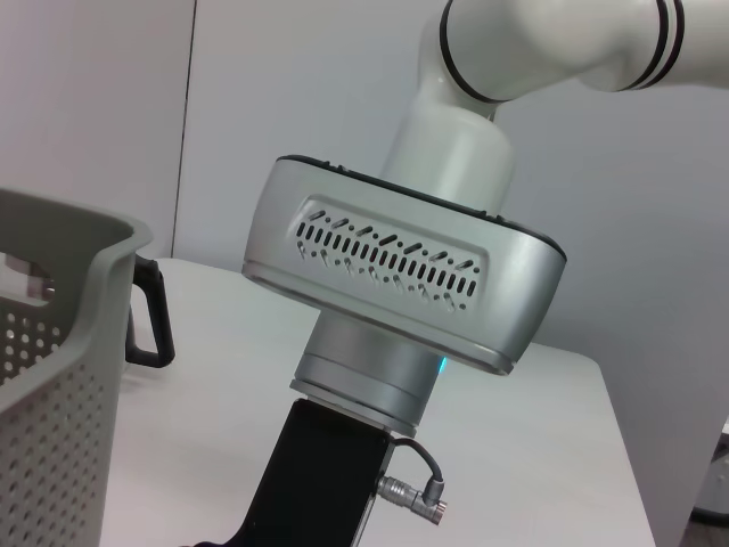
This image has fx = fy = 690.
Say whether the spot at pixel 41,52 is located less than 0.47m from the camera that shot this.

nope

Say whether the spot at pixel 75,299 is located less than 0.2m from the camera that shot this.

nope

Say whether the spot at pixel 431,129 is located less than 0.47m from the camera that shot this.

yep

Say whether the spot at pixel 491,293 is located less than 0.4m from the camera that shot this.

yep

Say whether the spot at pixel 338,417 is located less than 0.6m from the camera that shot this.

yep

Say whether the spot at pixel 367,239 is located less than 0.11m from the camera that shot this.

nope

